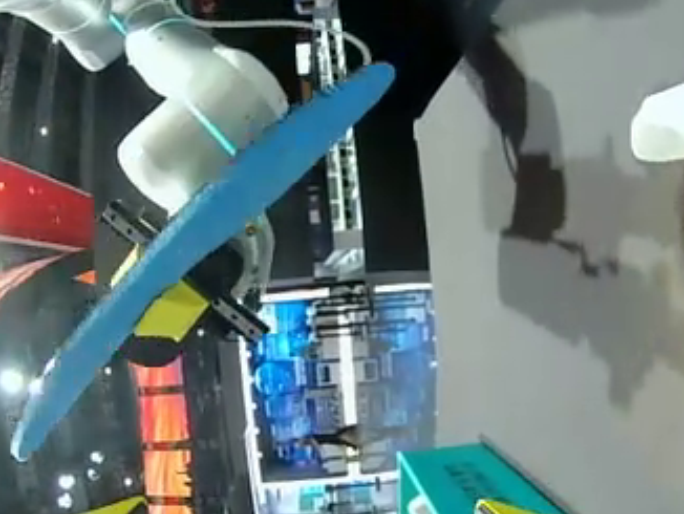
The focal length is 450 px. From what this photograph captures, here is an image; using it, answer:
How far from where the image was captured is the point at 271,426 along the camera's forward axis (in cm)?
566.0

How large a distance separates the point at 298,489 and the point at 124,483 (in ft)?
8.646

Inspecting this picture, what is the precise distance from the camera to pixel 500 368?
587 millimetres

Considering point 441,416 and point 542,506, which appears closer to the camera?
point 542,506

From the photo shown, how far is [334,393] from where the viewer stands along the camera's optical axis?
19.000 ft

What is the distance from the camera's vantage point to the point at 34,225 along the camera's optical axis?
3.867 meters

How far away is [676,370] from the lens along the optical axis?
253mm

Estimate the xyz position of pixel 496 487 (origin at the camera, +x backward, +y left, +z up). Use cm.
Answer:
(-47.4, -19.6, -27.8)

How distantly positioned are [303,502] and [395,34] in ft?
18.879

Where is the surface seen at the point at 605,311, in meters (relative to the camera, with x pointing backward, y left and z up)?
(-0.351, -0.239, -0.038)

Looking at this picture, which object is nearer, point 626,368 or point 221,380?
point 626,368

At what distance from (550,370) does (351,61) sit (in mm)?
2394

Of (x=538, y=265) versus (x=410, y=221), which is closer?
(x=538, y=265)

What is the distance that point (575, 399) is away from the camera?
39.3 centimetres

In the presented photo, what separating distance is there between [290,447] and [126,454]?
7.987 ft

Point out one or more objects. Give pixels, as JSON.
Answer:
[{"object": "insole", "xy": [185, 233]}]

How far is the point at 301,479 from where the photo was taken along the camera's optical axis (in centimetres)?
559.2

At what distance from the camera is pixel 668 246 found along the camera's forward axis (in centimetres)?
26.8
